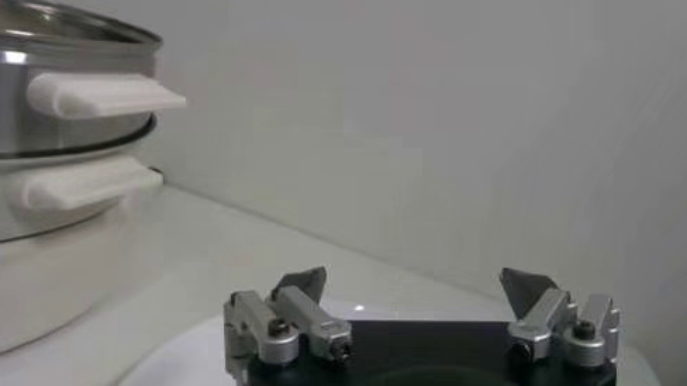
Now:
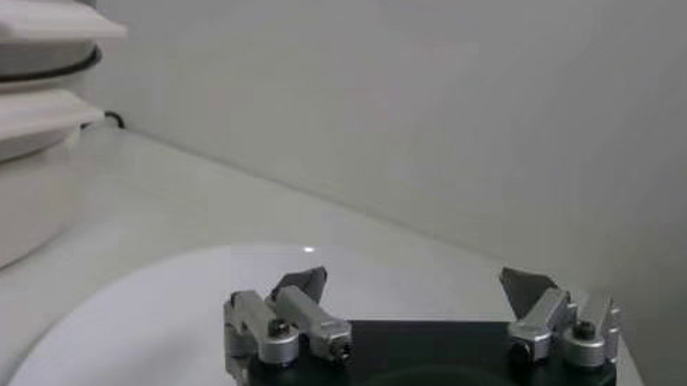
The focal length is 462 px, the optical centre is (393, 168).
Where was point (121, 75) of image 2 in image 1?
[165, 133]
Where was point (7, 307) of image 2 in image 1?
[67, 367]
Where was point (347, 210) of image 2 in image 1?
[381, 262]
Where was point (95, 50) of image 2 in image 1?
[151, 116]
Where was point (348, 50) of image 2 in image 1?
[382, 106]
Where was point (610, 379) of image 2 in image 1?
on the gripper
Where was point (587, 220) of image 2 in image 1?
[626, 270]
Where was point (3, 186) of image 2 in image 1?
[69, 249]
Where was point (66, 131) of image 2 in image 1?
[126, 194]
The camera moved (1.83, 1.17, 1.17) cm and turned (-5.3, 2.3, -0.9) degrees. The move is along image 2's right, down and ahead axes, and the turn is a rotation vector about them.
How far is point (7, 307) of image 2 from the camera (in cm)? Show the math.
Same point in image 1: (67, 367)
Lens distortion: small
Corrected for the turn = (67, 367) rotated by (5.3, -2.3, 0.9) degrees = (48, 318)
Shift in x = 48 - 7 = 41 px
Pixels from centre = 48 - 393 = -345 px
Depth = (focal length * move right - pixels from centre * move ahead) / shift = (462 * 1.83 - (-345) * 1.17) / 41 = (845.46 - (-403.65)) / 41 = 1249.11 / 41 = 30.5 cm
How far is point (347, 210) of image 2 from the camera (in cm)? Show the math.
Same point in image 1: (381, 262)
Lens distortion: small
Corrected for the turn = (381, 262) rotated by (5.3, -2.3, 0.9) degrees = (362, 218)
Shift in x = 362 - 347 = 15 px
Pixels from centre = 362 - 393 = -31 px
Depth = (focal length * move right - pixels from centre * move ahead) / shift = (462 * 1.83 - (-31) * 1.17) / 15 = (845.46 - (-36.27)) / 15 = 881.73 / 15 = 58.8 cm
